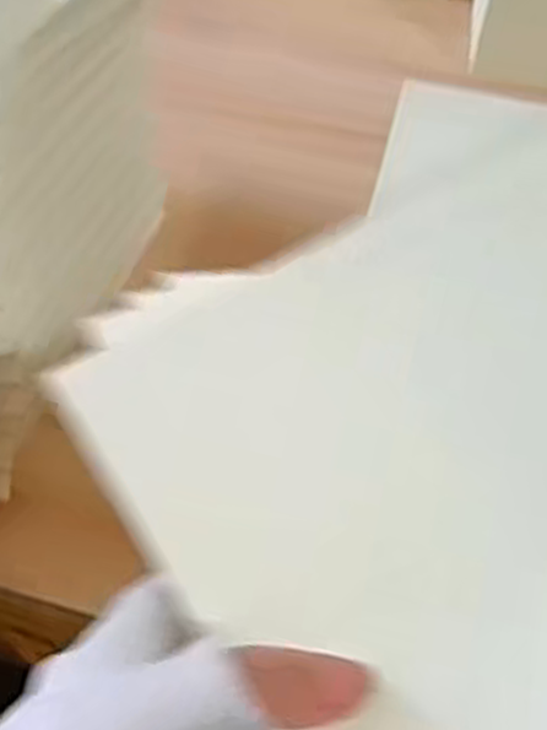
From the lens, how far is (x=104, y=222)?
63.9cm

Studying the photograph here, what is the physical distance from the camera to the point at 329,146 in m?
0.803

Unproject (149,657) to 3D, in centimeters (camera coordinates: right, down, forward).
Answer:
(-3.5, 7.9, 27.1)

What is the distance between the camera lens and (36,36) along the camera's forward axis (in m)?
0.434

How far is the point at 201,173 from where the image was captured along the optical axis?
772 mm

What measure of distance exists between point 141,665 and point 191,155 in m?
0.568

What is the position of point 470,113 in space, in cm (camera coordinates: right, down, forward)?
(10.8, -14.0, 53.9)

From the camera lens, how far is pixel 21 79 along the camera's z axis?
43.5 centimetres

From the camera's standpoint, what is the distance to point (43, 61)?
457 mm

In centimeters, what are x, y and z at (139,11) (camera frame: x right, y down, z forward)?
(-8.5, -22.7, 59.6)

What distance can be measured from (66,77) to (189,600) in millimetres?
322

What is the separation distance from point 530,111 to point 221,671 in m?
0.378

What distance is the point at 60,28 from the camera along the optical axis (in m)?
0.464

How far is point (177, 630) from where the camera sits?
0.274 meters

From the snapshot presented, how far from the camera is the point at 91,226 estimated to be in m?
0.610
